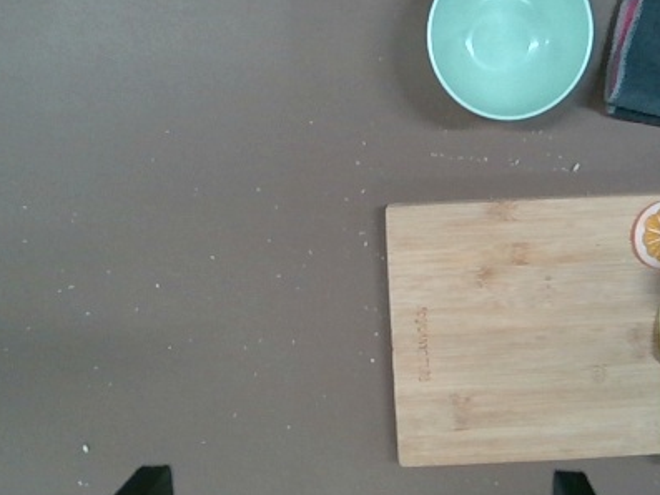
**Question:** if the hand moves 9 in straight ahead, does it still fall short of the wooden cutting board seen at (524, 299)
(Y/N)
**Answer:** Y.

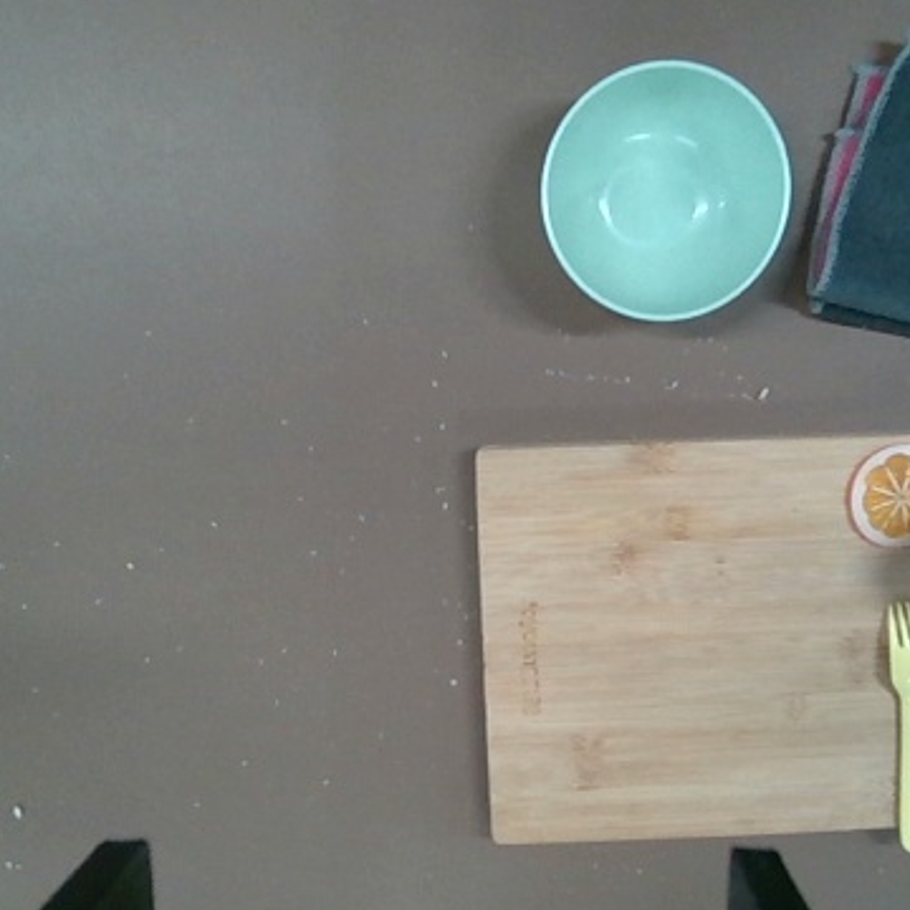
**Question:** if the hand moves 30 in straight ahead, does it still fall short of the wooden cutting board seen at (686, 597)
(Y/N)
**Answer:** N.

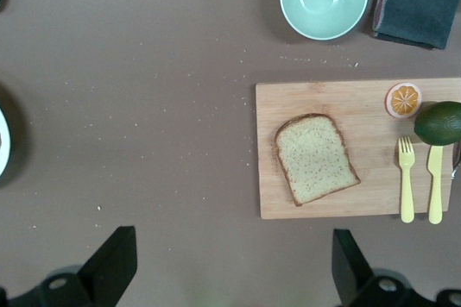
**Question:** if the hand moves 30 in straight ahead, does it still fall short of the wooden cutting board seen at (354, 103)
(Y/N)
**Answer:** N.

